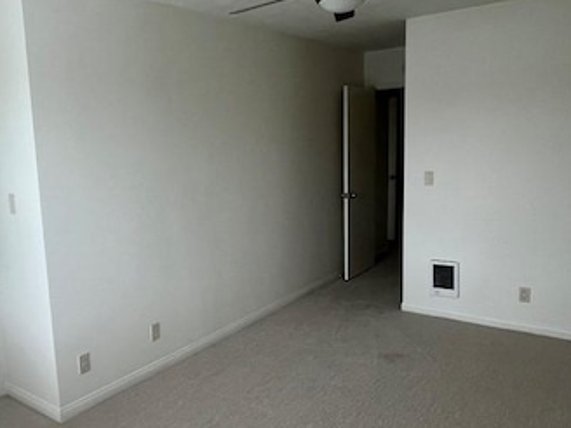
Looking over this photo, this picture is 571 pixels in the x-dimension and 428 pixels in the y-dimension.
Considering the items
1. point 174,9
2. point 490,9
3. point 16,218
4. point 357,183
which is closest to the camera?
point 16,218

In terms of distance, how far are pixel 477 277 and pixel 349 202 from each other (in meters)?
1.39

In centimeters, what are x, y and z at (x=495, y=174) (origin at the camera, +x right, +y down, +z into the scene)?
(153, -29, 413)

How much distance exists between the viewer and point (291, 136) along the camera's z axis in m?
4.67

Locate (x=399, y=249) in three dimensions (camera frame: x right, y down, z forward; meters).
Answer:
(1.38, 0.45, 6.77)

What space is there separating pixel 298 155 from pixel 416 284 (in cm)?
151

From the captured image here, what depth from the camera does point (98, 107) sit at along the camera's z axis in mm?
2870

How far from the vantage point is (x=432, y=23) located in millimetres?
4202

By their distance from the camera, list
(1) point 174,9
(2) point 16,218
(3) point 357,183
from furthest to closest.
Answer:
(3) point 357,183 > (1) point 174,9 > (2) point 16,218

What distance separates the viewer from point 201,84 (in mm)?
3617

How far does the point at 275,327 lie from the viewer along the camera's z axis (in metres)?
4.14

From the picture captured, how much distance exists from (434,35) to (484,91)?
0.58m

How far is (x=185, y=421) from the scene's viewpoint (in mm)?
2761

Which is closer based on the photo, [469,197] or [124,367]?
[124,367]

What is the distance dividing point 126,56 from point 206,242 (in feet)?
4.64

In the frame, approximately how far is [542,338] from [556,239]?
726 millimetres

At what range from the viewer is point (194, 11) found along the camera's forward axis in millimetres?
3503

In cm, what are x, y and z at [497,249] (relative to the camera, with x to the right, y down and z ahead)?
(157, 27, 420)

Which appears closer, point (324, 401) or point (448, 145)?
point (324, 401)

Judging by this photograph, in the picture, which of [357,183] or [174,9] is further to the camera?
[357,183]

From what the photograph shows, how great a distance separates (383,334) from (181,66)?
8.04ft

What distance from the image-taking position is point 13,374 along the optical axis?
2.98 meters

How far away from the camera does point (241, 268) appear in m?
4.12
